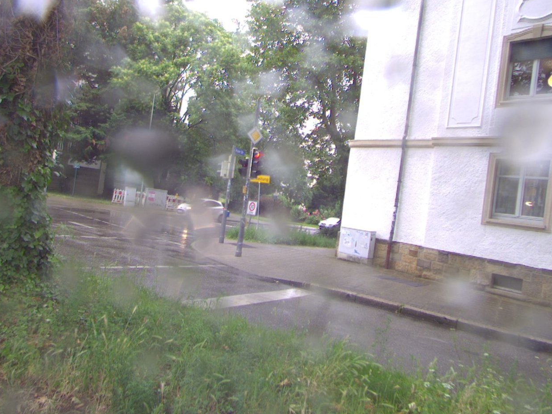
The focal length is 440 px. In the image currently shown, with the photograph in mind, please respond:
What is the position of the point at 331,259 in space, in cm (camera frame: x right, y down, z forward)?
(179, 164, 1451)

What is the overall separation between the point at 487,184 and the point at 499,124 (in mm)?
1517

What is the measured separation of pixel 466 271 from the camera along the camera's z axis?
1200 cm

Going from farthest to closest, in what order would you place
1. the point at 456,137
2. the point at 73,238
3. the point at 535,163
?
the point at 456,137, the point at 535,163, the point at 73,238

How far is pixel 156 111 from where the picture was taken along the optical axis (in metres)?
37.4

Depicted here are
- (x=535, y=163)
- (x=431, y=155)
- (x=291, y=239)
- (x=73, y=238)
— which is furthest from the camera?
(x=291, y=239)

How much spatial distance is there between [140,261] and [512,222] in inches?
357

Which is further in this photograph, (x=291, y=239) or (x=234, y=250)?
(x=291, y=239)

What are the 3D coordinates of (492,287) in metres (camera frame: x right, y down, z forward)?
(5.47, 1.96, 11.60)

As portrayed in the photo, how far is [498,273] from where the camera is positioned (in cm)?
1149

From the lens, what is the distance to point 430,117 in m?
13.4

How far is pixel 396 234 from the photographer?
13.8 meters

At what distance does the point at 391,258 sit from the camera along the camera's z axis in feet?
45.1

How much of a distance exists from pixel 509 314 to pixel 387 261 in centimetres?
466

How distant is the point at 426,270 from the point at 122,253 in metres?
8.28

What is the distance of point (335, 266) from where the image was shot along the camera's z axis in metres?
13.0

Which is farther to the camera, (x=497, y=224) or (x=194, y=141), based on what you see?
(x=194, y=141)

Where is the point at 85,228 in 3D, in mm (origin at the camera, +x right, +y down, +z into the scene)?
(-6246, 695, 13950)

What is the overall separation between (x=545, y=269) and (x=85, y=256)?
34.3ft

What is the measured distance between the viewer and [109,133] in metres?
31.5

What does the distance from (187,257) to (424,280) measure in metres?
6.53

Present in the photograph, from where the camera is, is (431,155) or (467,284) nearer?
(467,284)

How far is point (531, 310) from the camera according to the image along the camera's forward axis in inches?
406
